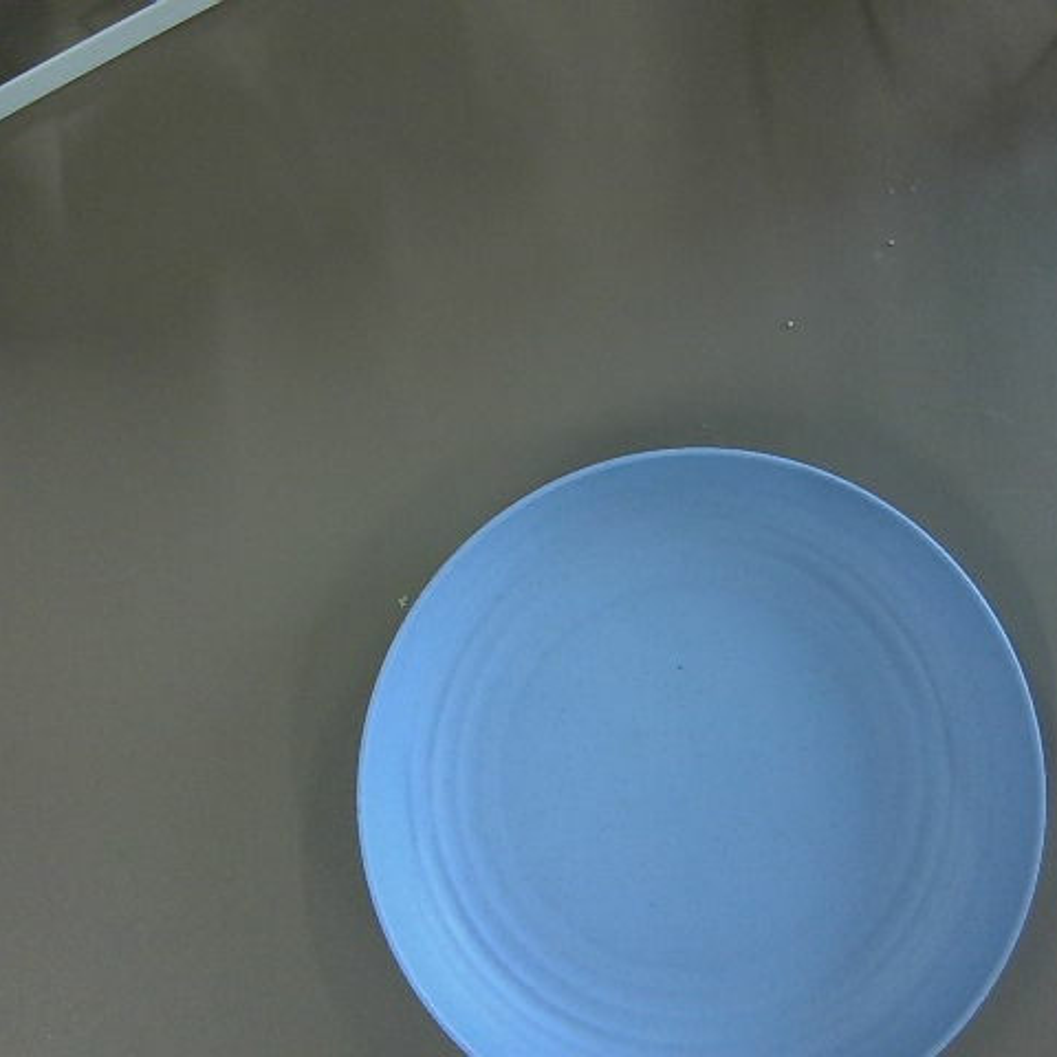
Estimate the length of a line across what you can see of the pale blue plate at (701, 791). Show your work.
True size ≈ 22.6 cm
Edge pixels: (362, 753), (1040, 753)
Size in pixels = 1040 − 362 = 678 px
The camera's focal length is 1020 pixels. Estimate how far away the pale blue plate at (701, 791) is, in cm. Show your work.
Distance = focal length × true size / size in pixels = 1020 × 22.6 / 678 = 34.0 cm
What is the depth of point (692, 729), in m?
0.360
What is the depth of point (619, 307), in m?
0.374
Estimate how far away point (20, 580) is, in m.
0.360
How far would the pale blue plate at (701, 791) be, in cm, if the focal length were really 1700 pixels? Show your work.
Distance = focal length × true size / size in pixels = 1700 × 22.6 / 678 = 56.7 cm
